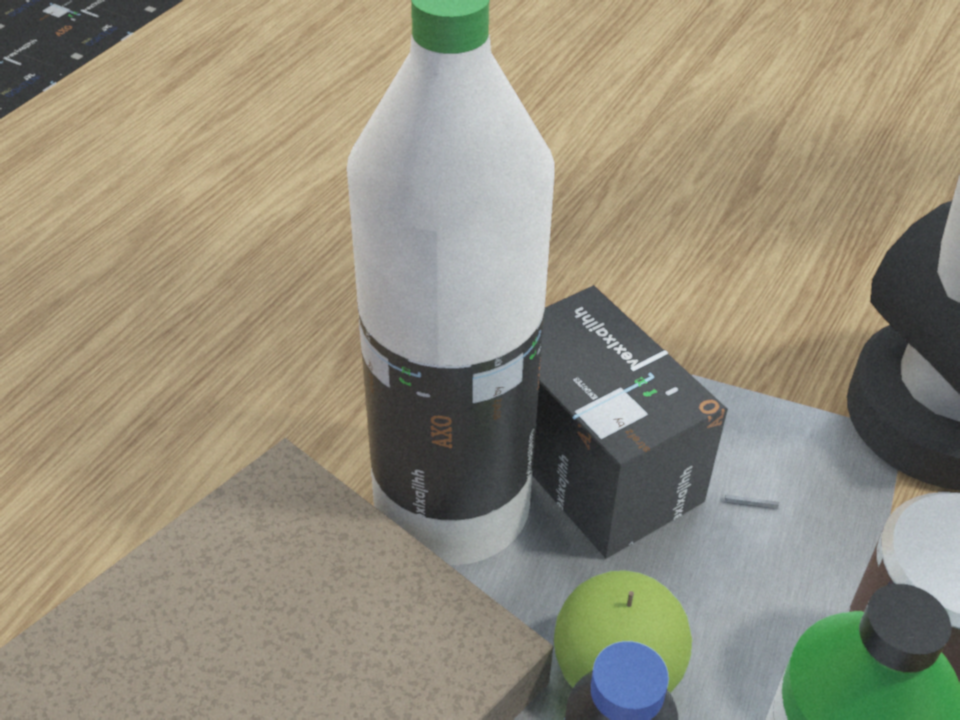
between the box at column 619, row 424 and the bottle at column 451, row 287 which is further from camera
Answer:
The farther one is the box.
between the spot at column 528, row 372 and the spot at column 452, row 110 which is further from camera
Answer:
The farther one is the spot at column 528, row 372.
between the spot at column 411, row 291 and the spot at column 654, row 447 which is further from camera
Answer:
The farther one is the spot at column 654, row 447.
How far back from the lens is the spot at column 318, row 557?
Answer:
Looks like 60.1 centimeters.
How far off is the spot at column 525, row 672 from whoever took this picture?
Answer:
Depth: 55.9 centimeters.
